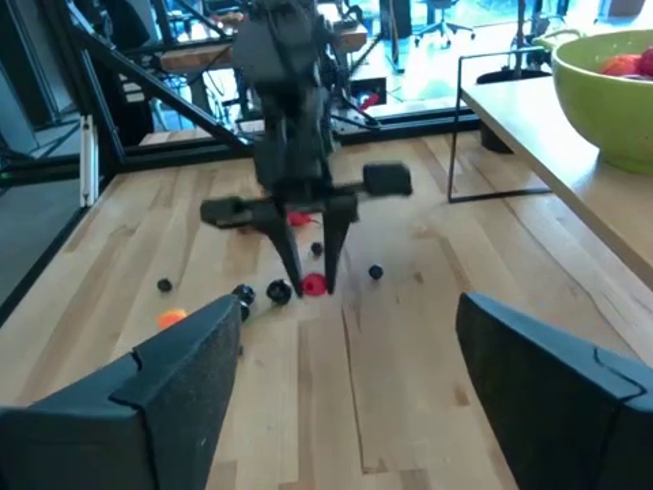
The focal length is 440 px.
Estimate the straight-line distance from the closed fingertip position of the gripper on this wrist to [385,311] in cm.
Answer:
32.0

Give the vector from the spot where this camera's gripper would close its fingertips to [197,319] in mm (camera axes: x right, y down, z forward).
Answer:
(-35, -4, -20)

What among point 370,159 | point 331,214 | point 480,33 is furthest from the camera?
point 480,33

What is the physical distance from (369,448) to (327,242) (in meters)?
0.163

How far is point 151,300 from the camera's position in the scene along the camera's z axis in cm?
47.1

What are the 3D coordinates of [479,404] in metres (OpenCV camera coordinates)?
(0.115, 0.120, 0.332)

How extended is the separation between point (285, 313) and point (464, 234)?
0.754ft

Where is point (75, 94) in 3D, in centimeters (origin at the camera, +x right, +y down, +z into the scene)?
(-39.3, -23.5, 67.9)

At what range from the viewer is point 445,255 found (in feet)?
1.593

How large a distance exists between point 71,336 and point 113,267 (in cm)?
11.5

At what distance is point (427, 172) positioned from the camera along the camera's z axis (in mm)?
648

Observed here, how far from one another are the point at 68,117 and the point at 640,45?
14.036 feet

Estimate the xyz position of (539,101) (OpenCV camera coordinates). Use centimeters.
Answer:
(20.6, -13.9, 42.8)

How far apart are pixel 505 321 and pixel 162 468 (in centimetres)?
6.6

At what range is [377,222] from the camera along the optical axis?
55.1 centimetres

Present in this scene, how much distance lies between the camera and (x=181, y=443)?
0.070m

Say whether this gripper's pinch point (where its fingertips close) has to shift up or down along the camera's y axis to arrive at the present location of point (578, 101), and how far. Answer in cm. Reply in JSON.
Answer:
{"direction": "up", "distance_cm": 11.0}

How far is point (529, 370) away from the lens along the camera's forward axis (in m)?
0.078

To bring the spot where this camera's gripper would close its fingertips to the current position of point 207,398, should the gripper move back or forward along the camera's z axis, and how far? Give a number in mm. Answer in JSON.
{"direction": "back", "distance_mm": 28}

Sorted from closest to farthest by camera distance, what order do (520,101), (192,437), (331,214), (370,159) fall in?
(192,437), (331,214), (520,101), (370,159)

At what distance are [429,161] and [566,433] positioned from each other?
64.0cm

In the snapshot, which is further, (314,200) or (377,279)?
(377,279)

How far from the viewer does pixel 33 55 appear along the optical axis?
10.874ft

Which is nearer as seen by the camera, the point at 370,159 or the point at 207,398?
the point at 207,398

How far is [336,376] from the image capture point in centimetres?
36.7

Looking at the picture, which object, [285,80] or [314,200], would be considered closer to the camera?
[285,80]

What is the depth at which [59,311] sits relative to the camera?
471mm
